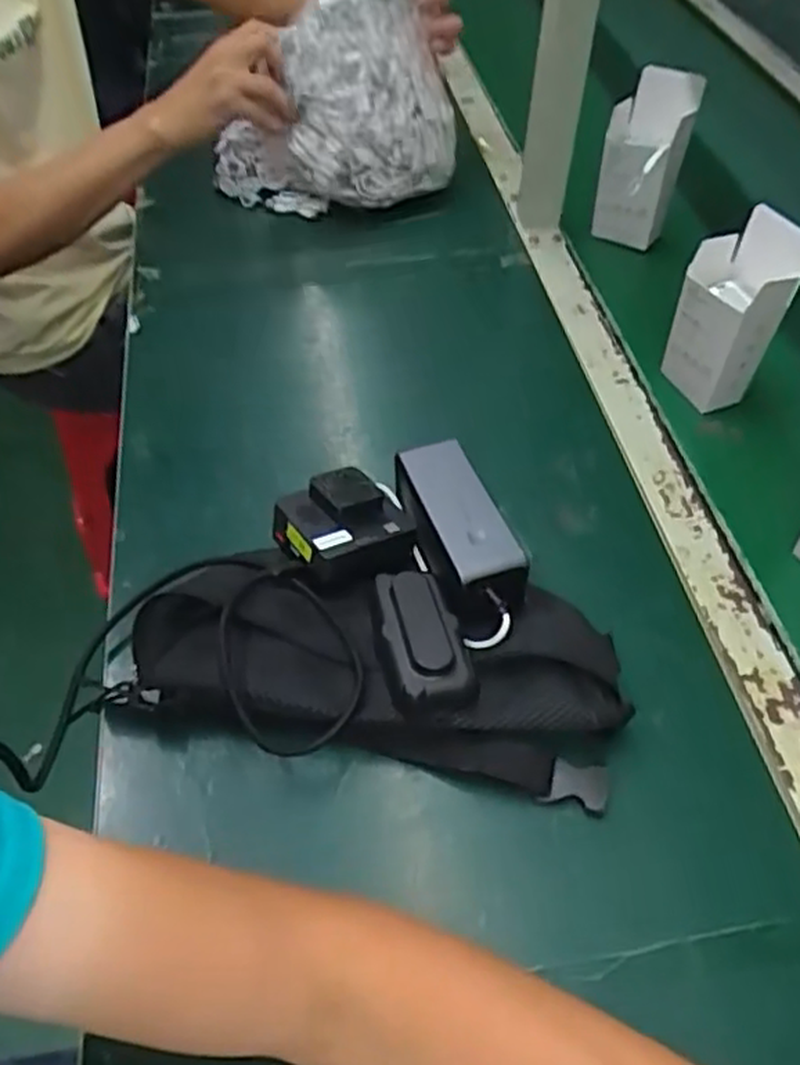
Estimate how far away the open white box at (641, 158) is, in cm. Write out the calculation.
Opposite edges: (668, 67), (613, 242)
Physical span ≈ 18.5 cm
Span in pixels = sqrt((668 - 613)^2 + (242 - 67)^2) = 183 px
Focal length ≈ 810 px
Distance = focal length * physical span / span in pixels = 810 * 18.5 / 183 = 81.9 cm
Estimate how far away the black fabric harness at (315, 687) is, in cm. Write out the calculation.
Opposite edges: (151, 599), (631, 715)
Physical span ≈ 31.7 cm
Span in pixels = sqrt((631 - 151)^2 + (715 - 599)^2) = 494 px
Distance = focal length * physical span / span in pixels = 810 * 31.7 / 494 = 52.0 cm
